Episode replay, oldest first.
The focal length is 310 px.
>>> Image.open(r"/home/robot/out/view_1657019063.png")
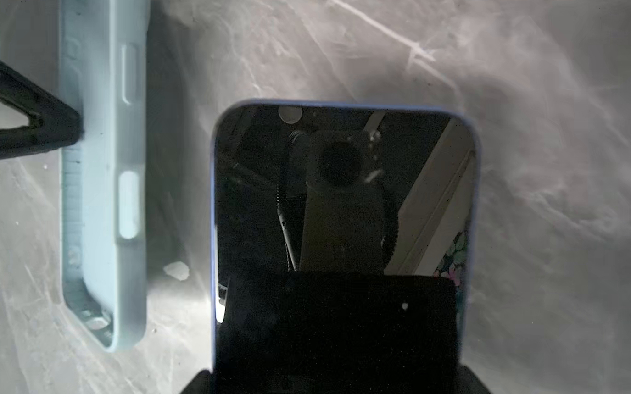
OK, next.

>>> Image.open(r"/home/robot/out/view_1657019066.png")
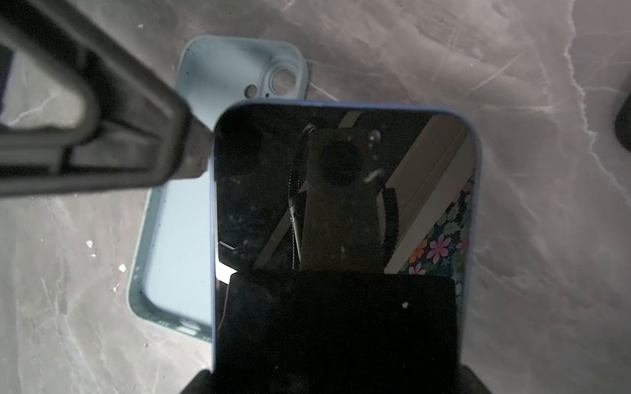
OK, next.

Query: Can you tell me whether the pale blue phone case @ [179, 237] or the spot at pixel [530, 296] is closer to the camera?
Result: spot at pixel [530, 296]
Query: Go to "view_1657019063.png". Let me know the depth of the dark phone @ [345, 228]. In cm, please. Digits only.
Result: 8.7
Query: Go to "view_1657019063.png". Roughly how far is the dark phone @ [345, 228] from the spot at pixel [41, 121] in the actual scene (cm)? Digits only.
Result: 14.3
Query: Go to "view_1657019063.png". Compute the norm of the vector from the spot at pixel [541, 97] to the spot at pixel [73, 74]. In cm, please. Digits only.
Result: 20.6
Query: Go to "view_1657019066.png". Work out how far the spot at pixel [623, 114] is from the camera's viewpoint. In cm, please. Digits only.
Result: 13.0
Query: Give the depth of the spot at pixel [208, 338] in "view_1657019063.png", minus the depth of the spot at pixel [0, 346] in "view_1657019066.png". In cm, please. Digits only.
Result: -5.0
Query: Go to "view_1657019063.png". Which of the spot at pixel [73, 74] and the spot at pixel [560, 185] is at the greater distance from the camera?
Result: spot at pixel [73, 74]
